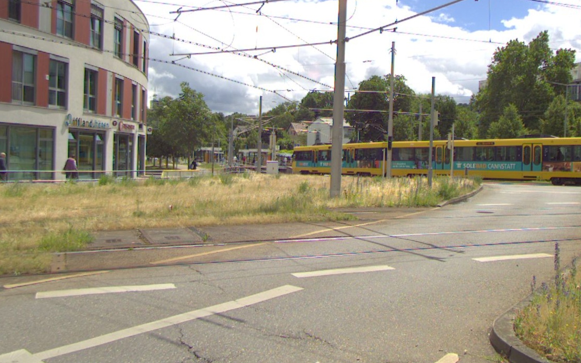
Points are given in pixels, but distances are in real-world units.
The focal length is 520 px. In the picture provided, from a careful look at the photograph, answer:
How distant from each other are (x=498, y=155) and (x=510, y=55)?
44.2 m

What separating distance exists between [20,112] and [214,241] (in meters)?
22.7

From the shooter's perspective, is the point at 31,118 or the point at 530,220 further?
the point at 31,118

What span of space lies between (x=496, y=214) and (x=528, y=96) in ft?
230

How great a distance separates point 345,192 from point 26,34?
20705 millimetres

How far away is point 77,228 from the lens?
9007 mm

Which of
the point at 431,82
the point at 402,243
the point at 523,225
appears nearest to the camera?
the point at 402,243

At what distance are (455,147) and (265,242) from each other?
3809 cm

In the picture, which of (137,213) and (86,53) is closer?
(137,213)

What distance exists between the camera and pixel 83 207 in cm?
1310

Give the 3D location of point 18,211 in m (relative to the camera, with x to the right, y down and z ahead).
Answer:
(-6.31, 0.67, 11.93)

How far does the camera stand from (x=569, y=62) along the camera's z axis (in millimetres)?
76222

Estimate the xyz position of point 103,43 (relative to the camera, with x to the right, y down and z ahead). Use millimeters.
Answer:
(-12369, -8822, 33752)

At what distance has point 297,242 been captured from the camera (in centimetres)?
867

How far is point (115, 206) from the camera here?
13.7m

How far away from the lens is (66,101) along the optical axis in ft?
99.1

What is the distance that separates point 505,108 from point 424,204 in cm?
5629

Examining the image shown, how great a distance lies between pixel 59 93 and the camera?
29796mm

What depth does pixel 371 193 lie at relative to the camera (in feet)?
53.3

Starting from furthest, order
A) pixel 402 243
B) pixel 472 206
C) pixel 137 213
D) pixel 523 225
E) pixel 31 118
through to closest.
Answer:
pixel 31 118 → pixel 472 206 → pixel 137 213 → pixel 523 225 → pixel 402 243

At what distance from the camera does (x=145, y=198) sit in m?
15.2

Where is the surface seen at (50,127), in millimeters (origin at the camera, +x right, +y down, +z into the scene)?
(-13693, -2979, 29258)

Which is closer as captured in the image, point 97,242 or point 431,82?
point 97,242
